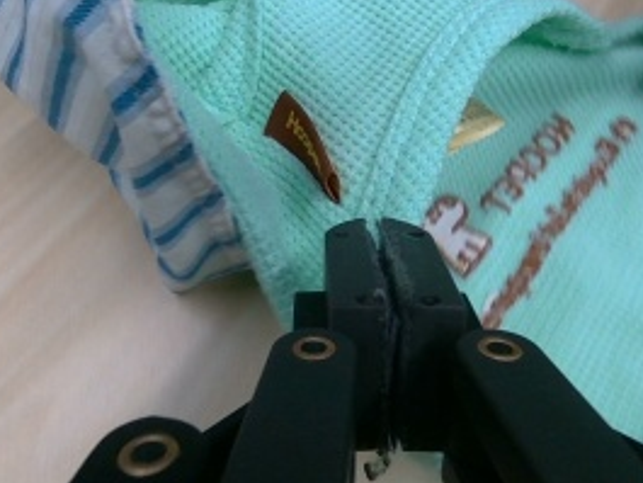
Check whether the distance from the camera to the spot at pixel (319, 117) exceeds 30 centimetres. Write 1 for yes and 0 for no.

0

Camera distance of the spot at pixel (641, 263)? A rough figure will do. Spell it out.

sixteen centimetres

Which has the larger distance to the camera, the spot at pixel (331, 115) or the spot at pixel (379, 241)?

the spot at pixel (331, 115)

